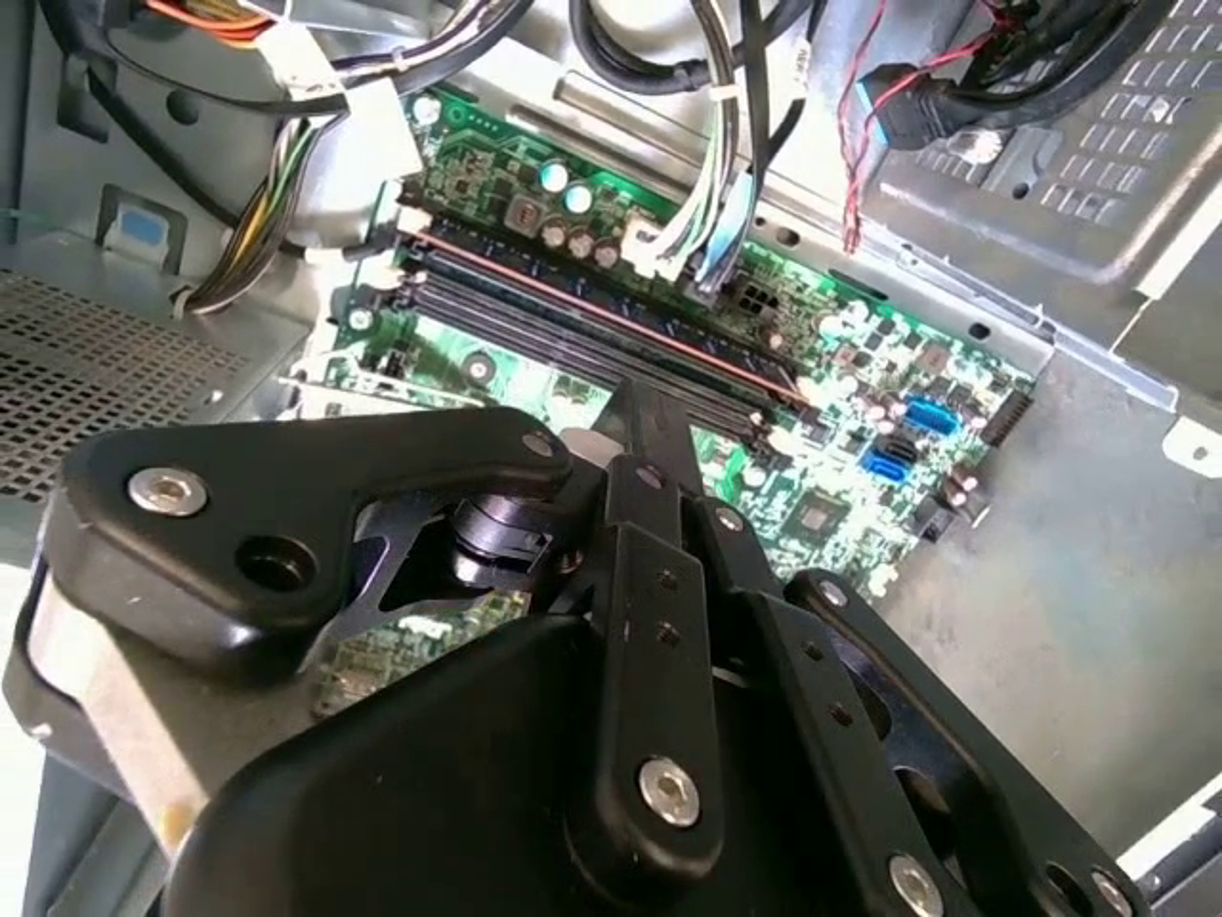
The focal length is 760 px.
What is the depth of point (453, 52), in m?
0.194
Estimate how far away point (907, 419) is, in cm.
28.2
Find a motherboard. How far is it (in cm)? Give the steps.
Location: (846, 421)
Edge pixels: (394, 257), (976, 476)
Size in pixels = √((976 − 394)² + (476 − 257)²) = 622 px
Physical size ≈ 23.0 cm
Depth = focal length × physical size ÷ size in pixels = 760 × 23.0 ÷ 622 = 28.1 cm
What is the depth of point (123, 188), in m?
0.245
